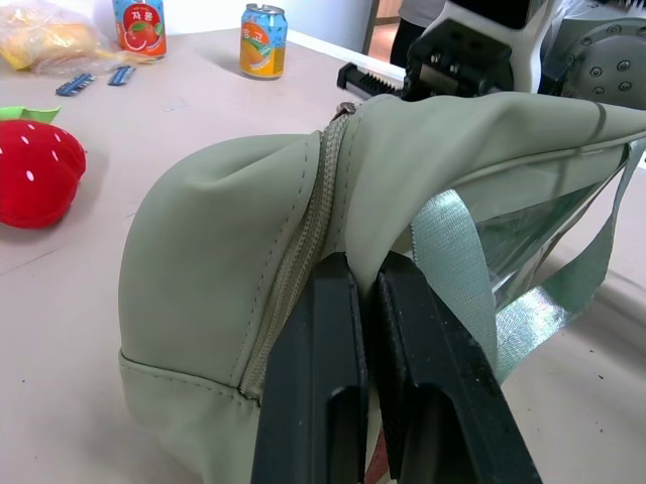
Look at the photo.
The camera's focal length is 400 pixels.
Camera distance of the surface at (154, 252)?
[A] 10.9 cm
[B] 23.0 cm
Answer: [A] 10.9 cm
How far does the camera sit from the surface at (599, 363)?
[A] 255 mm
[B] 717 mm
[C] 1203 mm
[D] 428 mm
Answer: [A] 255 mm
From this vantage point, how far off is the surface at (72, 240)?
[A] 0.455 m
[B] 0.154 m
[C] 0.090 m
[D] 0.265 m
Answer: [D] 0.265 m
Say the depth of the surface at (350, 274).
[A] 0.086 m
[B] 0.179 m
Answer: [A] 0.086 m
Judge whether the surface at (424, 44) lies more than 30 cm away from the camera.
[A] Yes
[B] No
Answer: [B] No
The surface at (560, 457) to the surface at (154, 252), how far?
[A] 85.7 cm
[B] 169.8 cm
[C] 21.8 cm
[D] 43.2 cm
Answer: [C] 21.8 cm
